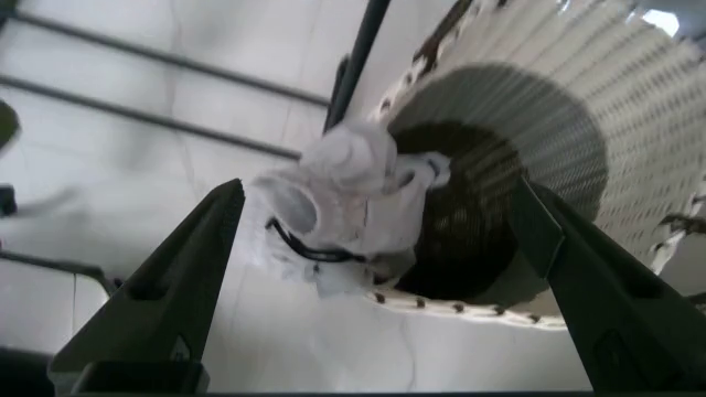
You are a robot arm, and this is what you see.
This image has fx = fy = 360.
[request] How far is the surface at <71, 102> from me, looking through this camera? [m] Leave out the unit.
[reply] 0.680
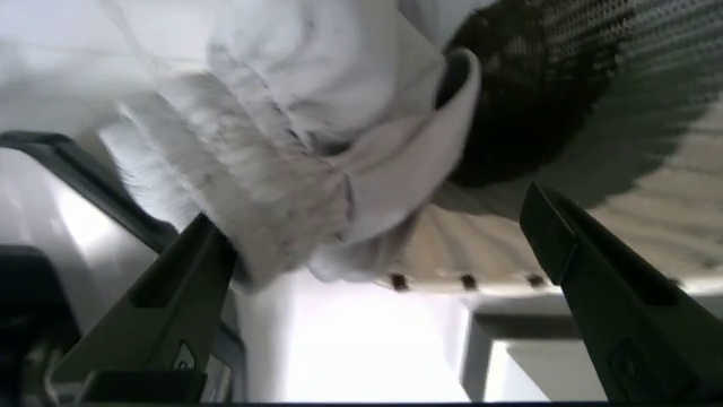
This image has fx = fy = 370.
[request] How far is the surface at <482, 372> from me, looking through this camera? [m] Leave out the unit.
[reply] 0.617
